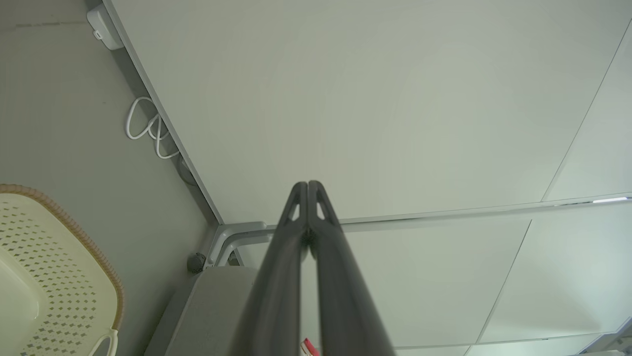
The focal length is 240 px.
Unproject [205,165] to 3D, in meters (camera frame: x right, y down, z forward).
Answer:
(-0.348, -0.015, 0.750)

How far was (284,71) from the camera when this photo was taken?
59.7 centimetres

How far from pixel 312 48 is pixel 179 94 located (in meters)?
0.367

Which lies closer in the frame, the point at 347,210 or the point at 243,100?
the point at 243,100

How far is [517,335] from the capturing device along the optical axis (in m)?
1.293

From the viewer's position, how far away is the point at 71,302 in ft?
1.226

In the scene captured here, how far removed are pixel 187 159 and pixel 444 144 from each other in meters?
0.776

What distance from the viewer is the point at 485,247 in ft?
3.056

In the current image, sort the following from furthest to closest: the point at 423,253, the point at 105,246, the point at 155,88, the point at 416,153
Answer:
the point at 423,253
the point at 416,153
the point at 155,88
the point at 105,246

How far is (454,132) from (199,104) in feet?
2.346

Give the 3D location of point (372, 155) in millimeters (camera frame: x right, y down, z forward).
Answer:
(170, -43, 730)

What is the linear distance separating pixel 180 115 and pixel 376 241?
2.607 feet

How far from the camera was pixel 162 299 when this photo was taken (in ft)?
2.164

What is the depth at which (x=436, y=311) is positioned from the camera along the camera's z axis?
3.923ft

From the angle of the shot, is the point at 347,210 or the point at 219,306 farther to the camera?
the point at 347,210

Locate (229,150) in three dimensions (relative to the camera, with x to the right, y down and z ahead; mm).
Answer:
(-260, -60, 719)

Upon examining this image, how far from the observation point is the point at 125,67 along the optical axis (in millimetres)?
639

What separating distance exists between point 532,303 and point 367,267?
0.881 meters

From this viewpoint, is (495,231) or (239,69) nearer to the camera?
(239,69)

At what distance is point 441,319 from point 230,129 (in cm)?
138.8

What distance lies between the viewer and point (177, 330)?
23.27 inches

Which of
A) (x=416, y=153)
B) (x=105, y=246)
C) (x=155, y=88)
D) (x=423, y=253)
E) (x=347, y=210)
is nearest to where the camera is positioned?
(x=105, y=246)

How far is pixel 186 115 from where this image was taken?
0.660 m
